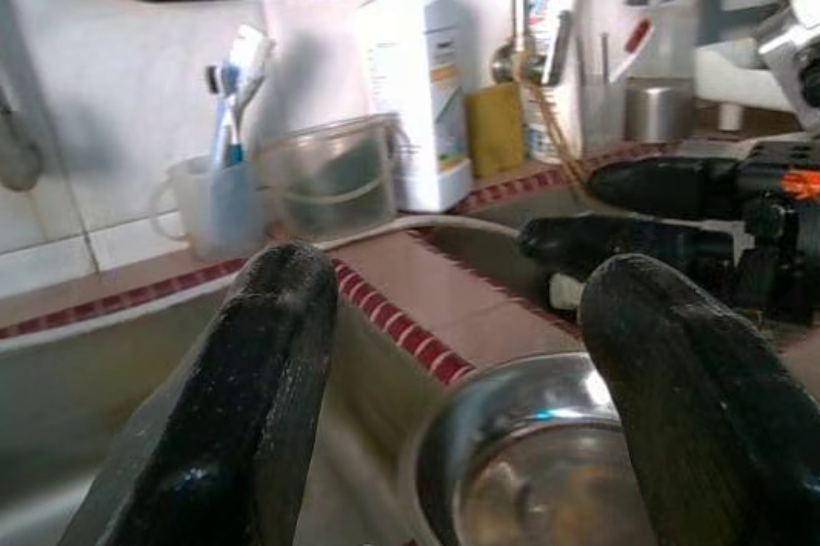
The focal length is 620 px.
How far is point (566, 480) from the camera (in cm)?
25.4
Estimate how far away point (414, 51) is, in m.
0.52
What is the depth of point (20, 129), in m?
0.46
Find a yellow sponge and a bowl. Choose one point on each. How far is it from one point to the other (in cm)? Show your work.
Yellow sponge: at (493, 106), depth ~ 64.7 cm
Bowl: at (520, 486), depth ~ 25.2 cm
Offset in the image plane ~ 23.6 cm
Depth offset = 64.7 - 25.2 = 39.5 cm
Straight-line distance = sqrt(offset in the image plane**2 + depth offset**2) = sqrt(23.6**2 + 39.5**2) = 46.0 cm
